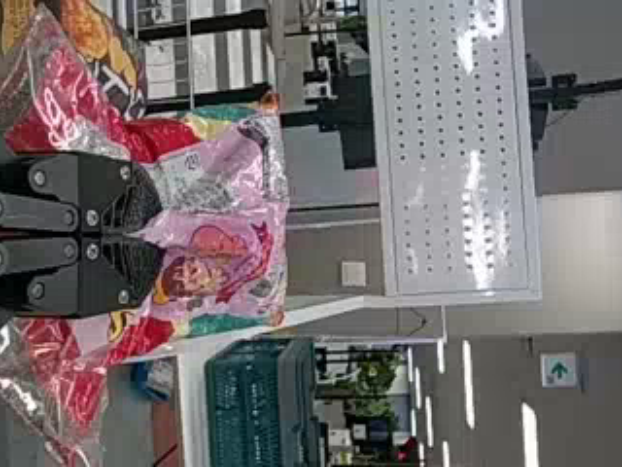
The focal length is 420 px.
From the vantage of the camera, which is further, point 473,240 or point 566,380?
point 566,380

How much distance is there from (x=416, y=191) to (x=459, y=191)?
0.175 feet

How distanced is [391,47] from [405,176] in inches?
6.88

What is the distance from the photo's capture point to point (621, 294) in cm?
197.9

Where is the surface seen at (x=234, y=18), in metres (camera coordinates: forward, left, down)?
(1.736, 0.319, -0.892)

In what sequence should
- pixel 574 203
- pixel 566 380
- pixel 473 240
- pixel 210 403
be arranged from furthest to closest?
1. pixel 566 380
2. pixel 574 203
3. pixel 210 403
4. pixel 473 240

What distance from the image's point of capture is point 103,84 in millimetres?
433

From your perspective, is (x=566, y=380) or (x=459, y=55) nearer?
(x=459, y=55)

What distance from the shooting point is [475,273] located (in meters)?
0.532

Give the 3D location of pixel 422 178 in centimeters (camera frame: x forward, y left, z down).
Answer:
(54.1, -14.3, -7.1)

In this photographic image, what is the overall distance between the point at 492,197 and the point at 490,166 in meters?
0.040

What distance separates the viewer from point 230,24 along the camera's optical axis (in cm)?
174.8

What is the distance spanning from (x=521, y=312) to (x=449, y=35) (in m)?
1.845

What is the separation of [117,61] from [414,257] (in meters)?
0.415

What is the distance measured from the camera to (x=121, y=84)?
1.518 ft

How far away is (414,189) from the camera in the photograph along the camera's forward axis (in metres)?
0.542

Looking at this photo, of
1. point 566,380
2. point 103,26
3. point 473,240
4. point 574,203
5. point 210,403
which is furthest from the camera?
point 566,380

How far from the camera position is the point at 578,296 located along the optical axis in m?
2.013

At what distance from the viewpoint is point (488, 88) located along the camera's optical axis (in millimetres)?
541

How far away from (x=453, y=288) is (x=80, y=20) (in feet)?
1.673

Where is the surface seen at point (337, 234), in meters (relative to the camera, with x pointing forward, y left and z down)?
(2.194, -0.135, 0.005)

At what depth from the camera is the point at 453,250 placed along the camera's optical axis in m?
0.535

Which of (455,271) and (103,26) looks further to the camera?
(455,271)
